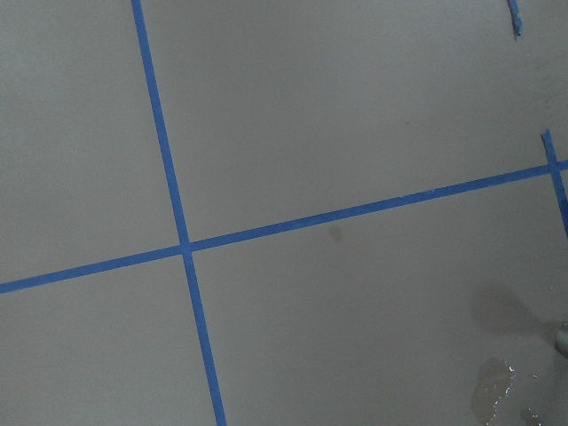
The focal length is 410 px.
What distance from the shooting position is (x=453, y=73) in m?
0.446

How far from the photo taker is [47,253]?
1.426 feet

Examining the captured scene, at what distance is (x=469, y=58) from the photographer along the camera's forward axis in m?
0.447

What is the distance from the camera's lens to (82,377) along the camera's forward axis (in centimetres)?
42.9

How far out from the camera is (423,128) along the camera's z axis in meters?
0.443

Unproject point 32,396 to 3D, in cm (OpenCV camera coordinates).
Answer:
(-26.3, 18.9, 42.8)

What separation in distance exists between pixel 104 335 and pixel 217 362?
12.2 cm

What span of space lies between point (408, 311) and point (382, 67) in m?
0.263

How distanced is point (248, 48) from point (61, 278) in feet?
1.034

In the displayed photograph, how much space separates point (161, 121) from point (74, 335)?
0.800 feet

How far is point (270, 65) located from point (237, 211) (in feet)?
0.532

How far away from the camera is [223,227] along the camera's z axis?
437mm

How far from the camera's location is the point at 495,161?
0.442 m

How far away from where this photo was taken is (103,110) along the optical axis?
442mm

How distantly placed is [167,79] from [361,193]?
0.242 m

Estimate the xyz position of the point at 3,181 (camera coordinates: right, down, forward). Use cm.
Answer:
(-30.0, -3.6, 43.8)

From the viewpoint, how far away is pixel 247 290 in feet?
1.426

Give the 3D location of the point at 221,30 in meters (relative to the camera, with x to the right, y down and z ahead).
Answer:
(-0.068, -0.200, 0.447)
